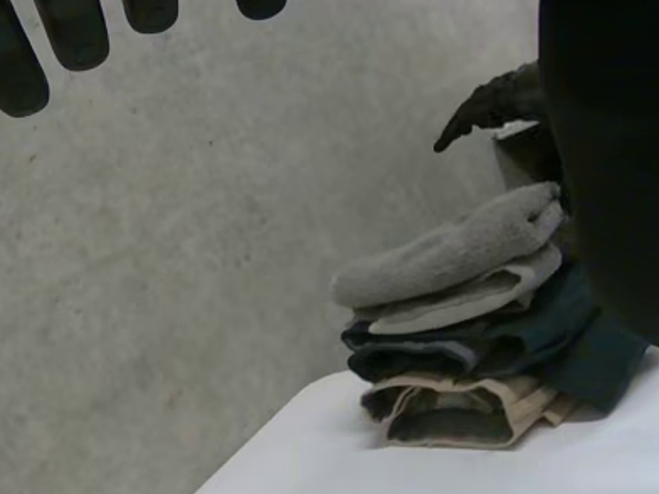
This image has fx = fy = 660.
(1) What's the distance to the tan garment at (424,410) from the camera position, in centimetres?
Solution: About 62.6 centimetres.
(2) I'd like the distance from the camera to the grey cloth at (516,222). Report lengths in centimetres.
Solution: 53.8 centimetres, roughly.
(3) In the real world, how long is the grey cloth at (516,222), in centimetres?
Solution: 22.0 centimetres or so.
